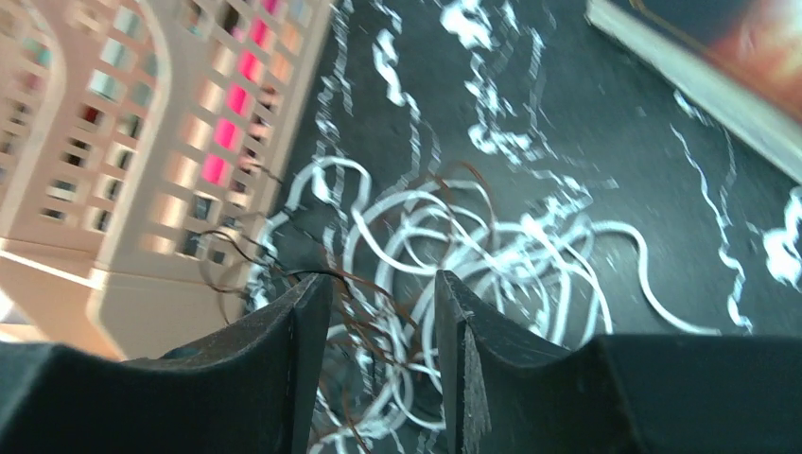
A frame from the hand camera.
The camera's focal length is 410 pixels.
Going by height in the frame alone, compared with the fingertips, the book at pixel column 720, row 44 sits higher.
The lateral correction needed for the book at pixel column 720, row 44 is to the right.
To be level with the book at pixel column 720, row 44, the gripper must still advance 3.6 in.
